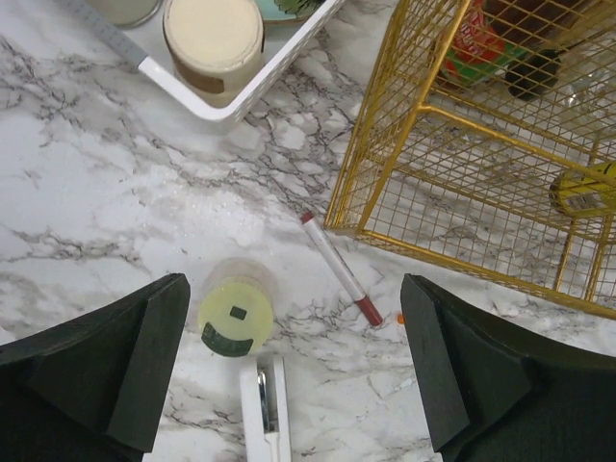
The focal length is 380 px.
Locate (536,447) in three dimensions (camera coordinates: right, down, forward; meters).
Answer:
(0.039, 0.037, 0.065)

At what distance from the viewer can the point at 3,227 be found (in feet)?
1.012

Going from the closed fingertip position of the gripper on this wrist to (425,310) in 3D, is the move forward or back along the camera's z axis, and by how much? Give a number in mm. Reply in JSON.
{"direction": "back", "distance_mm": 32}

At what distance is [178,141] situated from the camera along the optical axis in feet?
1.081

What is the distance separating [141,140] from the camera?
32.5 centimetres

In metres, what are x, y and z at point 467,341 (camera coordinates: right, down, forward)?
(0.036, 0.025, 0.088)

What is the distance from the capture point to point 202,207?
1.093 ft

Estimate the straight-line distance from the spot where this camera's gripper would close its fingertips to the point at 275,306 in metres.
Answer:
0.201

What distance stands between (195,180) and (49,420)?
28.0 centimetres

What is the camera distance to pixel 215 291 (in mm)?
231

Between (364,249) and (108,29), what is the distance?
260 millimetres

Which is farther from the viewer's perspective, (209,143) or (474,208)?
(474,208)

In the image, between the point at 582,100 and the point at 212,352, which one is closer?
the point at 212,352

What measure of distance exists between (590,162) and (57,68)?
0.515m

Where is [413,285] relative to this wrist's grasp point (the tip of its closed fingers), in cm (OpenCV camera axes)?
(4.2, -0.2, -1.8)

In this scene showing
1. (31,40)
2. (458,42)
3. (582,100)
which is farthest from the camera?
(582,100)

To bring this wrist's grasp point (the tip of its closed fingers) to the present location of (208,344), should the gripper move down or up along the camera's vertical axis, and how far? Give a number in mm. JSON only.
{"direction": "down", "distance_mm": 47}

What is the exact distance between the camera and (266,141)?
0.341 metres

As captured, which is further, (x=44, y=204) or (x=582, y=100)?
(x=582, y=100)

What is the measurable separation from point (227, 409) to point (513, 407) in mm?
318

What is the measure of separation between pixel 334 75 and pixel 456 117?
183 mm

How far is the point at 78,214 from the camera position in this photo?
1.041 feet

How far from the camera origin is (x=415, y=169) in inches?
14.27

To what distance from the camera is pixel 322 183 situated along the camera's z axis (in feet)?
1.147

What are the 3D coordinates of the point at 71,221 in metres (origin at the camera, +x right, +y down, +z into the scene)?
(-0.203, -0.012, 0.316)

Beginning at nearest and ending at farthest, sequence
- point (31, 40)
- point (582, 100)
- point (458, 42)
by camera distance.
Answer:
1. point (458, 42)
2. point (31, 40)
3. point (582, 100)

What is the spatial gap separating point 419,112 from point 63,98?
295mm
